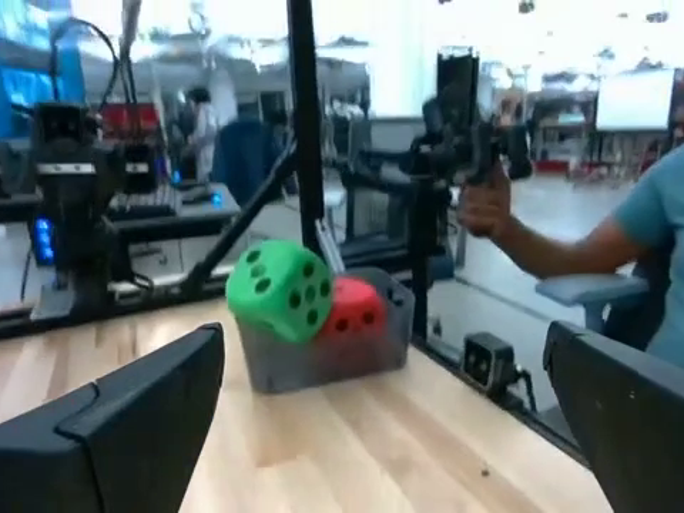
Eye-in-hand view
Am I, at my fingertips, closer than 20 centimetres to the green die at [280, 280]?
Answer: Nope.
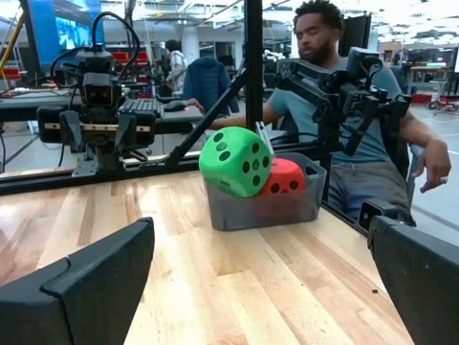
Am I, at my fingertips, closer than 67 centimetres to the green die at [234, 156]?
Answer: Yep.
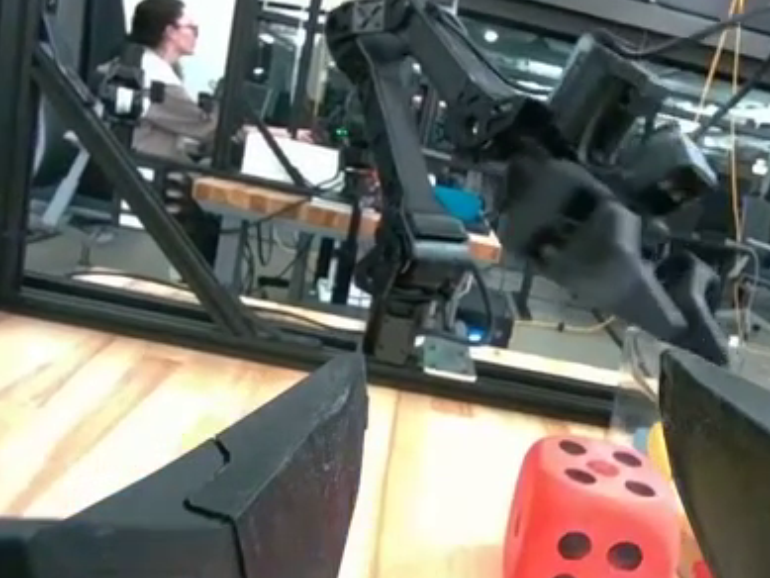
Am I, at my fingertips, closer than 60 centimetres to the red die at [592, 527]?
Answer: Yep.
